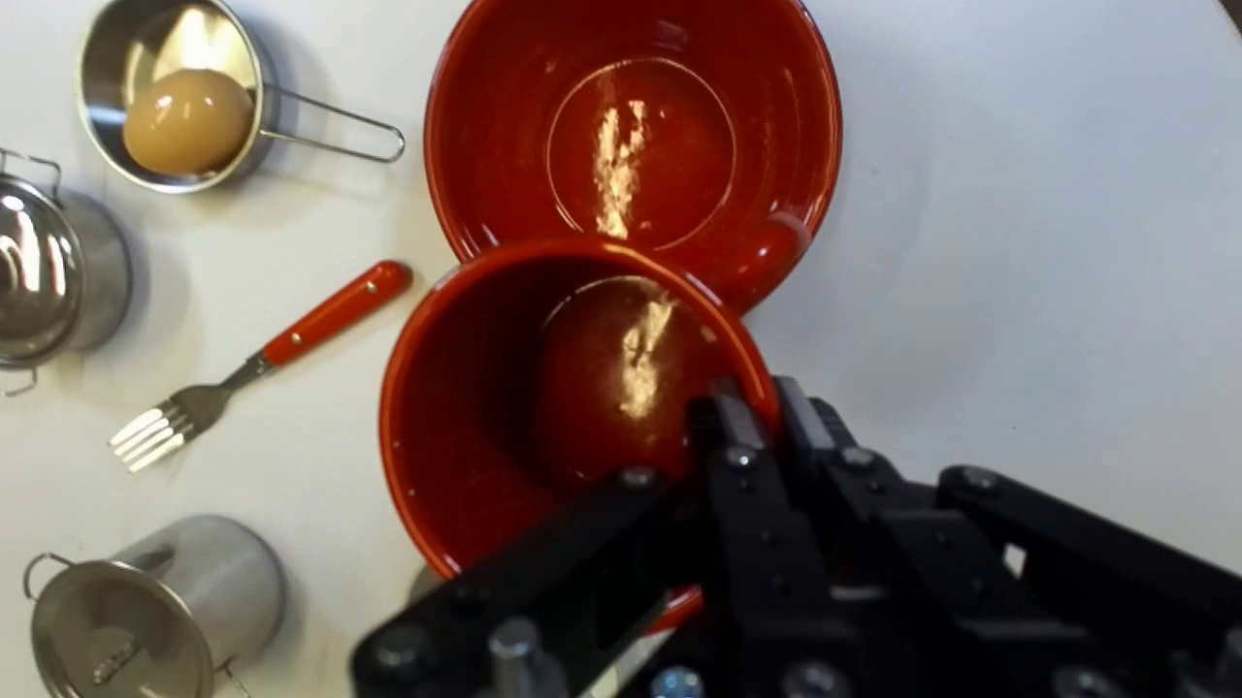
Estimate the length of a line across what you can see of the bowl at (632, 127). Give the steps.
Real size ~ 16.4 cm
Edges: (425, 156), (839, 156)
Apparent size = 839 - 425 = 414 px
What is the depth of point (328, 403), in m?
0.378
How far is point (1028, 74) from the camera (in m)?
0.297
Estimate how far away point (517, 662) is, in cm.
8.5
